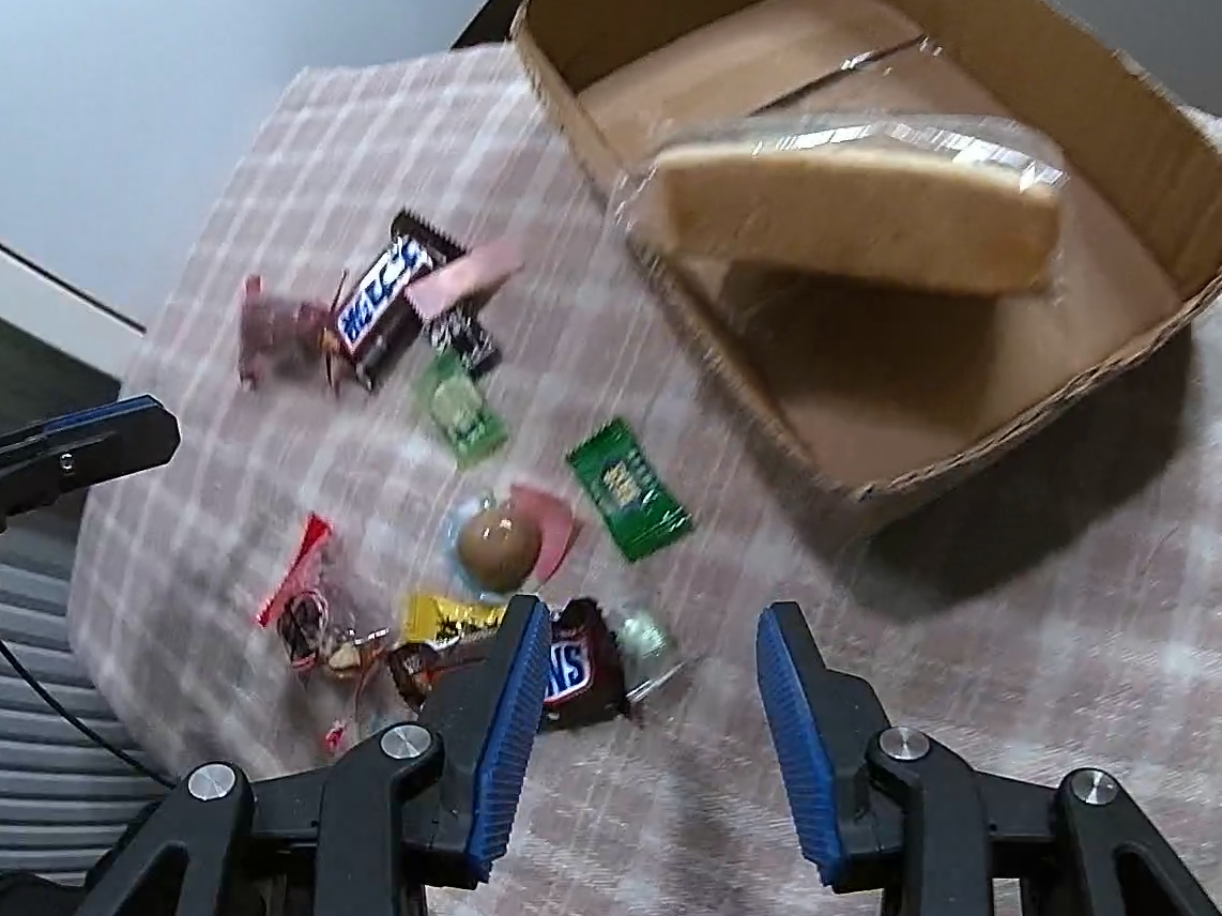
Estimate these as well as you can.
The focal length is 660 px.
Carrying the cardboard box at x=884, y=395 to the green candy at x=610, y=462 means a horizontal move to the left in the frame.
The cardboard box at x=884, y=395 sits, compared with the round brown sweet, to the right in the photo.
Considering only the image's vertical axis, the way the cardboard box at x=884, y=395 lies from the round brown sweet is up.
